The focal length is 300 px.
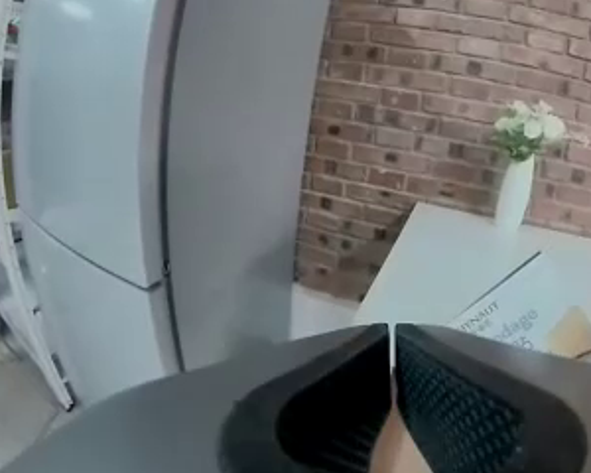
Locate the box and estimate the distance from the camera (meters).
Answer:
(507, 308), 0.163 meters

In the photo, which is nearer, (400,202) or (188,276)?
(188,276)

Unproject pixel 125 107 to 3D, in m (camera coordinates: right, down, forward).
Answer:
(-0.225, -0.151, 0.357)

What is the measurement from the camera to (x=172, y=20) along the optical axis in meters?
0.338

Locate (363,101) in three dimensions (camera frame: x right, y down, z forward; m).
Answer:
(0.181, -0.389, 0.786)

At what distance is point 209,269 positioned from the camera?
1.971 feet

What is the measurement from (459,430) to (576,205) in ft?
2.960

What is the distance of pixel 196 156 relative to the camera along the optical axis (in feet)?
1.576

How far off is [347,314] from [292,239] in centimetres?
33.4

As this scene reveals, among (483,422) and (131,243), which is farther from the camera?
(131,243)

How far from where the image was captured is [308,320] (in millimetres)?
1111

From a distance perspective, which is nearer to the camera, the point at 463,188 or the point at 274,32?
the point at 274,32

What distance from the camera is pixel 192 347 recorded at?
0.604 m

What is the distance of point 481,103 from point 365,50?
372 mm

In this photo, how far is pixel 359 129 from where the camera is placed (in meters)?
0.819

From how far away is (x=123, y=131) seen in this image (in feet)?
1.214

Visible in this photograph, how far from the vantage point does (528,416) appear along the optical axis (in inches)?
1.80

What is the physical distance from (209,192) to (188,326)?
25.1 centimetres
